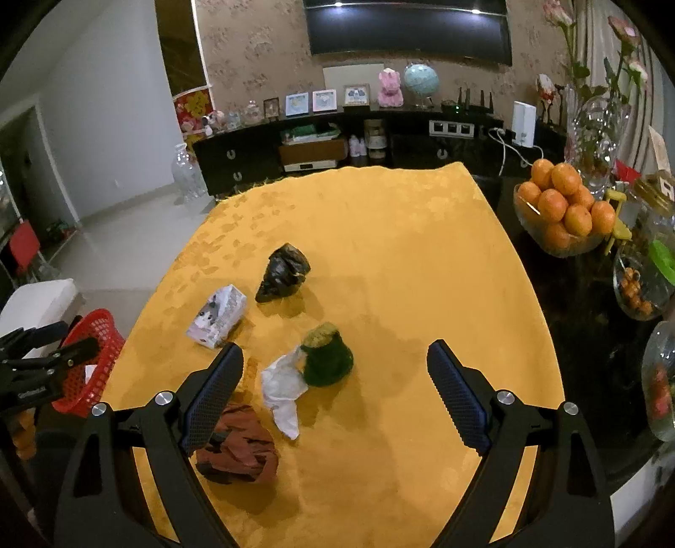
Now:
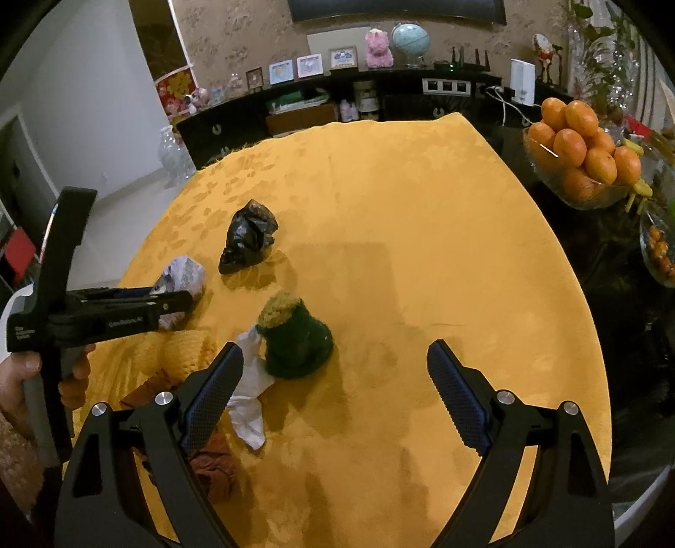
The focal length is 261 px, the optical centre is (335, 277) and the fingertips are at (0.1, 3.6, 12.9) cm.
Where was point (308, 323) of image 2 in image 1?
[340, 345]
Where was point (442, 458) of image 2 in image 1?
[443, 459]
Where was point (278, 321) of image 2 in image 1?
[324, 342]
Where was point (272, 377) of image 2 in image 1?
[307, 384]
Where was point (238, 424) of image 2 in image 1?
[279, 420]
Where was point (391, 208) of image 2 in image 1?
[399, 255]
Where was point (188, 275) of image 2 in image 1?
[233, 301]
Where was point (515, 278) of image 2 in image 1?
[494, 318]
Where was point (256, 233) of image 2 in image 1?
[291, 272]
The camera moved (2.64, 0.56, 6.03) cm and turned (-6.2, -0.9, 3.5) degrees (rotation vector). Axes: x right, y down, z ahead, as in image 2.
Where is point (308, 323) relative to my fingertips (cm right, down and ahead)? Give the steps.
Match in image 1: (340, 345)
Lens distortion: small
Corrected for the turn = (340, 345) rotated by (6.2, 0.9, -3.5) degrees = (347, 315)
Shift in x = 347 - 308 = 39 px
Pixels from centre = 347 - 335 = 12 px
Depth = (focal length · move right - pixels from centre · move ahead) / shift = (261 · 2.64 - 12 · 6.03) / 39 = (689.04 - 72.36) / 39 = 616.68 / 39 = 15.8 cm
Right of the camera = (x - centre x) · depth / focal length = (308 - 335) · 15.8 / 261 = -1.6 cm
Down from the camera = (y - centre y) · depth / focal length = (323 - 277) · 15.8 / 261 = 2.8 cm
From the fingertips = (right, down, depth) - fingertips = (-1.6, 2.8, 15.8) - (0.1, 3.6, 12.9) = (-1.7, -0.8, 2.9) cm
Between the fingers? no
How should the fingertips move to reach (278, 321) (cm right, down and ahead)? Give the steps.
Match in image 1: (324, 342)
Lens distortion: small
Corrected for the turn = (324, 342) rotated by (6.2, 0.9, -3.5) degrees = (331, 313)
Shift in x = 331 - 278 = 53 px
Pixels from centre = 331 - 335 = -4 px
Depth = (focal length · move right - pixels from centre · move ahead) / shift = (261 · 2.64 - (-4) · 6.03) / 53 = (689.04 - (-24.12)) / 53 = 713.16 / 53 = 13.5 cm
Right of the camera = (x - centre x) · depth / focal length = (278 - 335) · 13.5 / 261 = -2.9 cm
Down from the camera = (y - centre y) · depth / focal length = (321 - 277) · 13.5 / 261 = 2.3 cm
From the fingertips = (right, down, depth) - fingertips = (-2.9, 2.3, 13.5) - (0.1, 3.6, 12.9) = (-3.0, -1.3, 0.6) cm
Between the fingers? maybe
